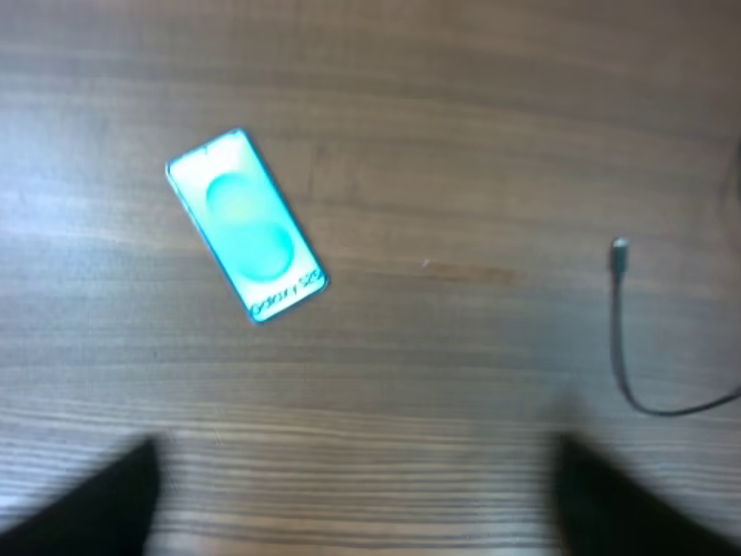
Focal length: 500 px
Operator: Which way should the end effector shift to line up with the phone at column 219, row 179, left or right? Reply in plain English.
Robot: Left, as far as I can tell.
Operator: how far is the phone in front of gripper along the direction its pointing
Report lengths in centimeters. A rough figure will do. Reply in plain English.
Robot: The phone is 32 cm ahead.
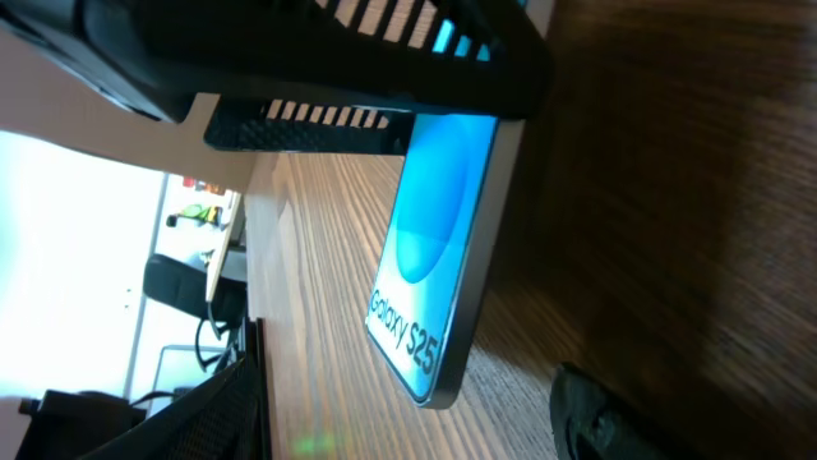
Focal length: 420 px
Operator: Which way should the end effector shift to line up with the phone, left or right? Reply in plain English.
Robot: Right, as far as I can tell.
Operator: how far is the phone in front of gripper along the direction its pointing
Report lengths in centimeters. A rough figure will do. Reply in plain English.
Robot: The phone is 3 cm ahead.
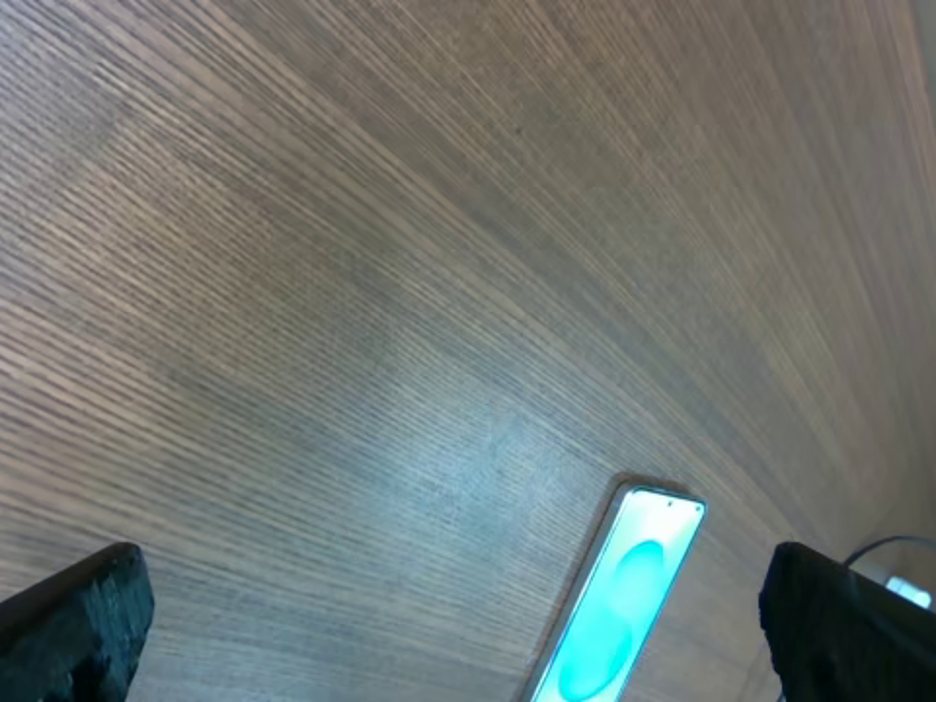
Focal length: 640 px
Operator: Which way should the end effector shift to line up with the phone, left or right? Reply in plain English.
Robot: Right, as far as I can tell.
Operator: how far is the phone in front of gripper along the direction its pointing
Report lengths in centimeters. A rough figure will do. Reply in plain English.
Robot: The phone is 17 cm ahead.
